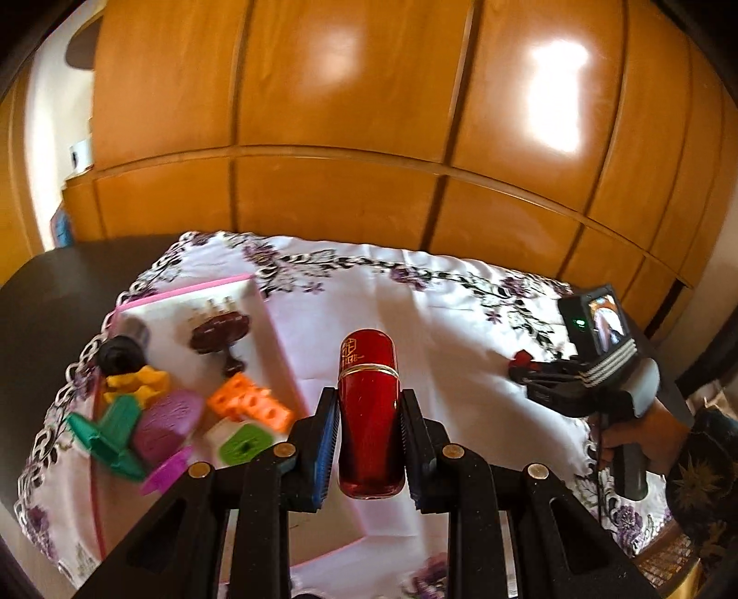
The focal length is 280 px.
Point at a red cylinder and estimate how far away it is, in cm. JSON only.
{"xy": [372, 458], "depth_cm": 8.9}
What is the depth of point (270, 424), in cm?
19.0
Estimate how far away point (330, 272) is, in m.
0.404
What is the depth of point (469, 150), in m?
0.427
